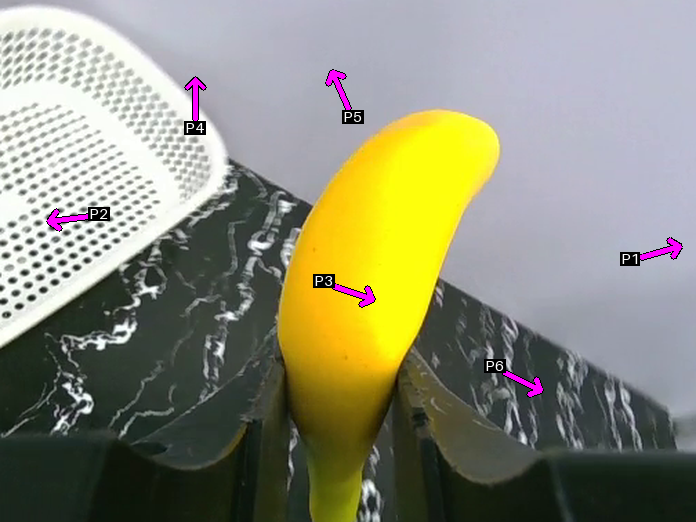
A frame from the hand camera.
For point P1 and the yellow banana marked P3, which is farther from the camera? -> It's point P1.
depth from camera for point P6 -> Roughly 0.762 metres.
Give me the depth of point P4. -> Estimated at 0.595 metres.
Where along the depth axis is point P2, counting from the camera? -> About 0.514 metres from the camera.
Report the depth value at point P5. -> About 0.558 metres from the camera.
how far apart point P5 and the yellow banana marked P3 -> Estimated: 0.495 metres.
